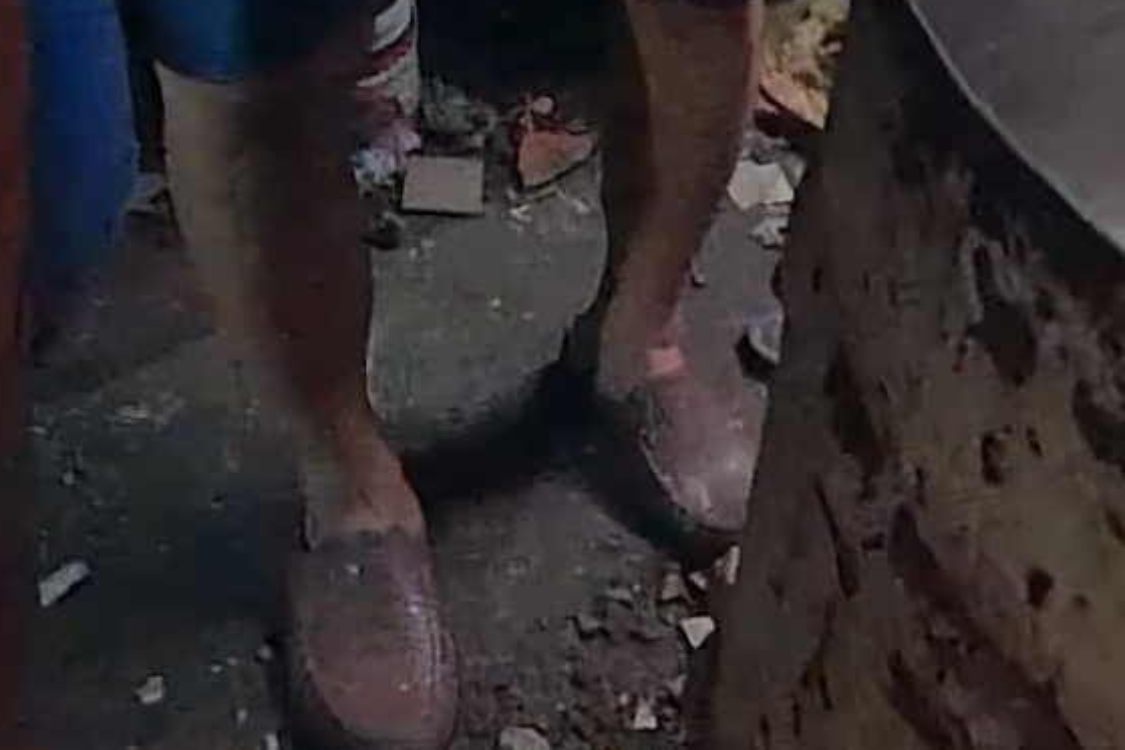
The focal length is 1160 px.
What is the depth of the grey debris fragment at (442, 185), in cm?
127.5
